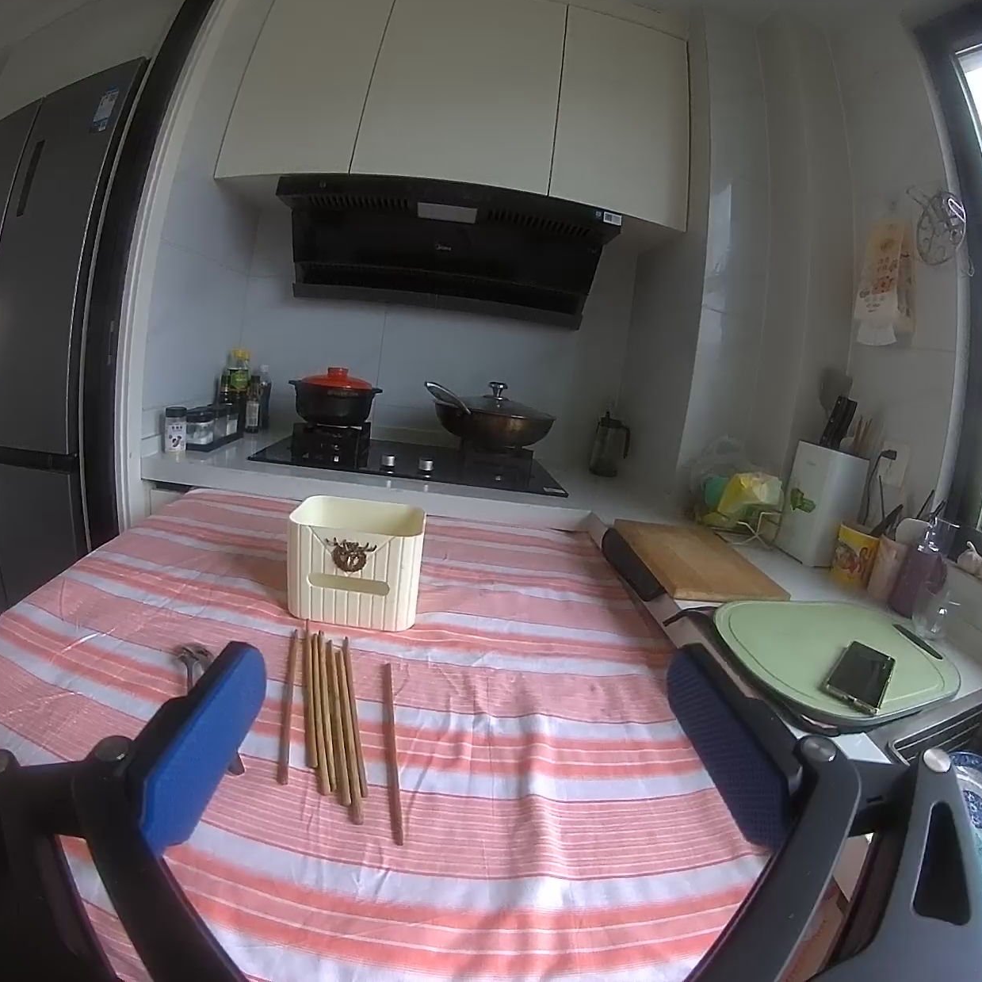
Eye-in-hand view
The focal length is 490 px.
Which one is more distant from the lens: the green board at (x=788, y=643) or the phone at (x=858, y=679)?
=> The green board is farther.
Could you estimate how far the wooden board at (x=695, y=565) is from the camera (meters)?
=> 0.70 meters.
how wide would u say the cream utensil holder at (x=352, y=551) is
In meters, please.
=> 0.16 meters
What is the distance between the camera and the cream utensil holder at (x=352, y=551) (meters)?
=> Estimated at 0.54 meters.
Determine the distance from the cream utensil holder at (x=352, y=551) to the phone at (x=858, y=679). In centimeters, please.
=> They're about 60 centimeters apart.
